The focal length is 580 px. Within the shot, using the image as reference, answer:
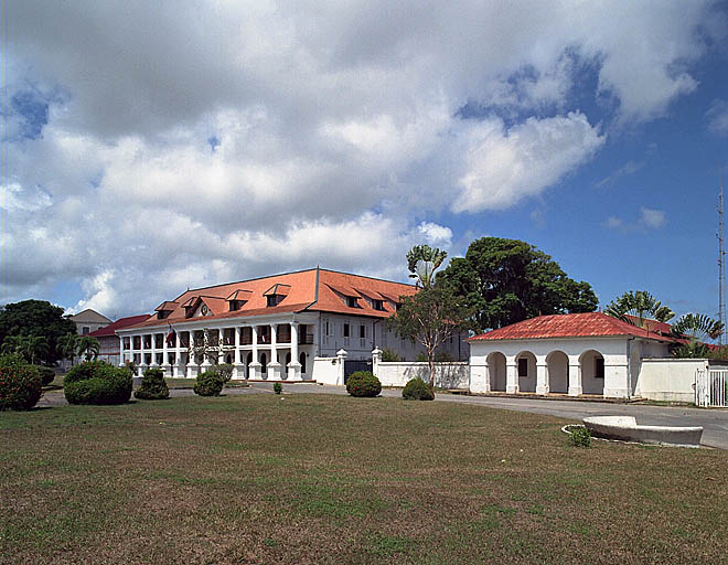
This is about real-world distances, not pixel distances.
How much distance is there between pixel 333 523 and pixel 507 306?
1447 inches

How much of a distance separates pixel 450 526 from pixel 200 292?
61.5m

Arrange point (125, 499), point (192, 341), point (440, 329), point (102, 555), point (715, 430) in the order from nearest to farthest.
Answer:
1. point (102, 555)
2. point (125, 499)
3. point (715, 430)
4. point (440, 329)
5. point (192, 341)

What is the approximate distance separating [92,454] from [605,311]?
119ft

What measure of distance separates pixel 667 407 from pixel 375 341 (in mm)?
29343

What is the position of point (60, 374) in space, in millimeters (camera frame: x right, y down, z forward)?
(-32688, 9907, 62781)

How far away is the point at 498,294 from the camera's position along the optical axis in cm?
4244

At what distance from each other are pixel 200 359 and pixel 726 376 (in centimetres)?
4187

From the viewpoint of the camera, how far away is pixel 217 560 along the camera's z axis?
16.2ft

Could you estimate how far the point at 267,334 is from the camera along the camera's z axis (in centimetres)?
5172

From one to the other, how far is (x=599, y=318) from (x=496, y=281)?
13601mm

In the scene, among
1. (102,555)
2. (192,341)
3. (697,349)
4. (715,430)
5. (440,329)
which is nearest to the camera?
(102,555)

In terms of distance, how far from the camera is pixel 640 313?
37.0 m

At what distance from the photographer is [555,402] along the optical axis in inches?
1056

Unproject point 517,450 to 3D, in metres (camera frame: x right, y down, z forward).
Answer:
(2.84, 3.11, 10.77)

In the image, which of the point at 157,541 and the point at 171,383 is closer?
the point at 157,541

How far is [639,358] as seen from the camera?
28156 mm

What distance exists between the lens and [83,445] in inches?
400

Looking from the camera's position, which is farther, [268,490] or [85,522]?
[268,490]

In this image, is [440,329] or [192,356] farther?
[192,356]

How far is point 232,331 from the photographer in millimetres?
54438

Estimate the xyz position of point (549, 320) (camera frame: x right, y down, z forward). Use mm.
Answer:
(10031, 2054, 31500)

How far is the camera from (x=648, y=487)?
304 inches
